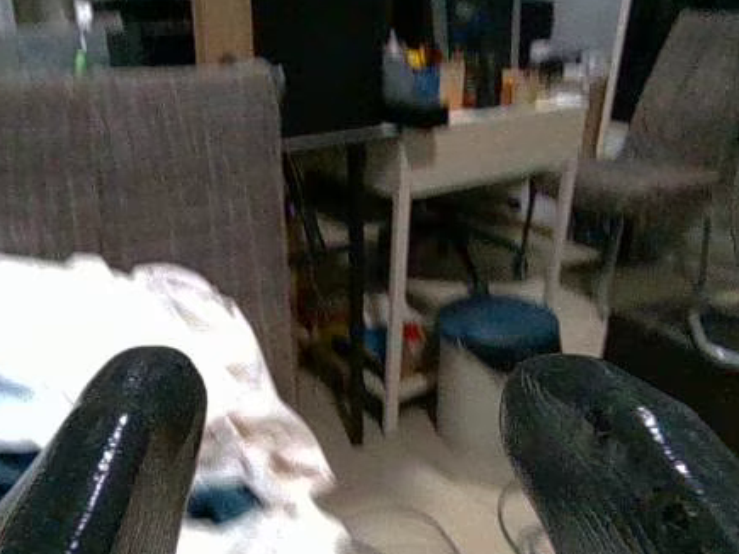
Would you say the spot at pixel 163,430 is behind the spot at pixel 33,126, depth-wise, from the camera's view?
a) No b) Yes
a
Would you say the spot at pixel 63,252 is behind the spot at pixel 549,500, depth-wise, from the camera's view?
a) Yes b) No
a
Would you say the spot at pixel 400,277 is behind the spot at pixel 264,400, depth-wise, from the camera's view?
a) Yes b) No
a
Distance of the spot at pixel 549,500 relative to the spot at pixel 63,252?
a) 29.9 centimetres b) 62.6 centimetres
b
how far away is the spot at pixel 248,333 from the camera in this shot
a) 94.6 centimetres b) 44.1 centimetres
b
